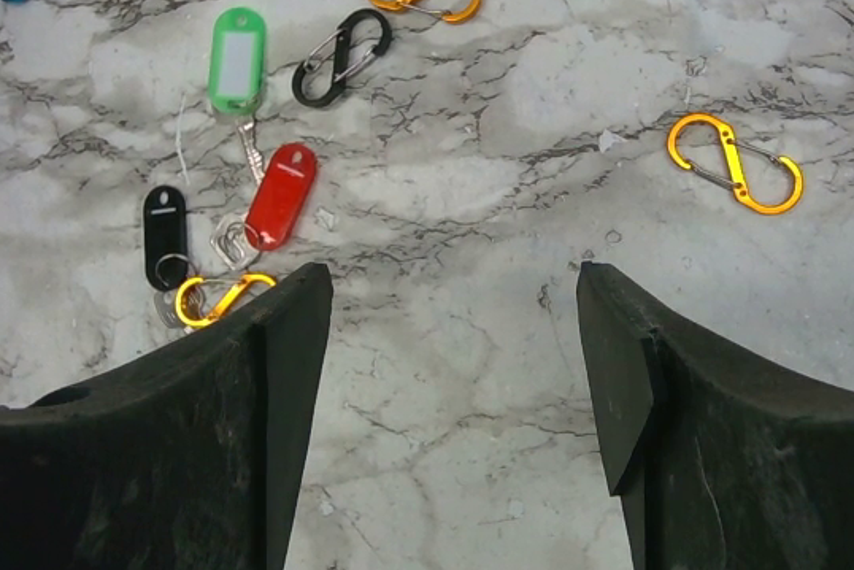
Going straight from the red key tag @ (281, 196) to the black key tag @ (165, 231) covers 63 millimetres.
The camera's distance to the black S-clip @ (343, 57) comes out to 265 millimetres.
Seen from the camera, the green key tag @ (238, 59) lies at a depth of 275 millimetres.
